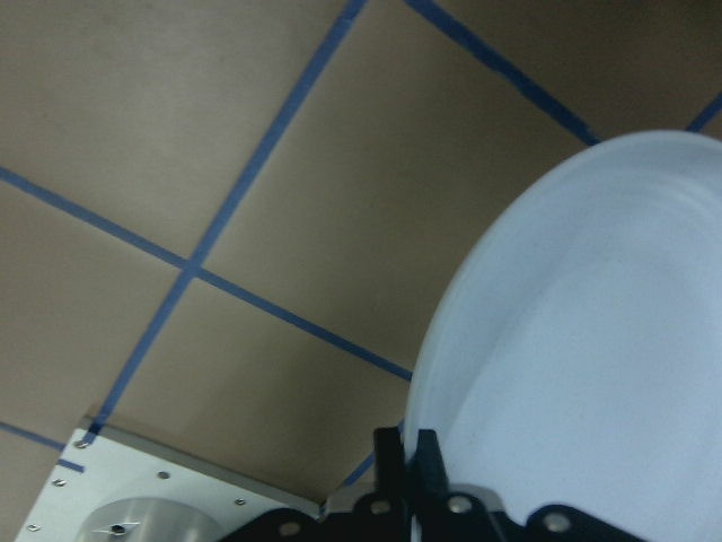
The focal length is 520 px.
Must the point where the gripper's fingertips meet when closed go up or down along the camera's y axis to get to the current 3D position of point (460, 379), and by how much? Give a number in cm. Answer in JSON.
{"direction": "up", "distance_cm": 1.9}

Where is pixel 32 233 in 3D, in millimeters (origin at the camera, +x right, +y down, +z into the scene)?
(-242, -27, 377)

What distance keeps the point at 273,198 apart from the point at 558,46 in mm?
214

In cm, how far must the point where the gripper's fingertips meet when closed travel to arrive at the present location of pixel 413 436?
1.4

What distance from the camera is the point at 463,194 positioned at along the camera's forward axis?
0.376 metres

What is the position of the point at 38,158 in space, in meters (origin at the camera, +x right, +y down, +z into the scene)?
(-0.222, -0.076, 0.353)

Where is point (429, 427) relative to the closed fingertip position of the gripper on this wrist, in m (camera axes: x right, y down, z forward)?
(0.009, -0.006, 0.013)

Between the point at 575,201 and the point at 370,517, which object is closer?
the point at 370,517

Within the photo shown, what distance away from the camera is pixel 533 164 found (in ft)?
1.206

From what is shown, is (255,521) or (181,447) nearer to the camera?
(255,521)

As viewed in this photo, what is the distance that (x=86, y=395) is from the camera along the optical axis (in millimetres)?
449

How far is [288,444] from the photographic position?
0.486 meters

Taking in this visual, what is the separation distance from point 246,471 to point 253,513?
4.3 centimetres

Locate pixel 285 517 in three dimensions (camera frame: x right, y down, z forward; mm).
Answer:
(-16, 50, 106)

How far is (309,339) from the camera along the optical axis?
0.432m

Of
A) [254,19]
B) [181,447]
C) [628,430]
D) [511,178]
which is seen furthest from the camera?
[181,447]

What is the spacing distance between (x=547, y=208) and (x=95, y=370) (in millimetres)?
400

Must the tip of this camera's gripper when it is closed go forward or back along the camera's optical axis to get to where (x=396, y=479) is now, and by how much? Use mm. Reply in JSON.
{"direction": "back", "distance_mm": 33}

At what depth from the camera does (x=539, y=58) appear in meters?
0.335

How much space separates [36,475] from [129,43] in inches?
16.01

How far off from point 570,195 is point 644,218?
38 millimetres

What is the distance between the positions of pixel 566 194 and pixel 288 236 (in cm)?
23.9

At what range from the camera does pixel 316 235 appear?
0.389 m

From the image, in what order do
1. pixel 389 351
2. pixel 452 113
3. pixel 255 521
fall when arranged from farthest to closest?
pixel 389 351
pixel 452 113
pixel 255 521

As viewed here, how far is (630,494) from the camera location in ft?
0.696

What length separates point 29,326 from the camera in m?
0.415
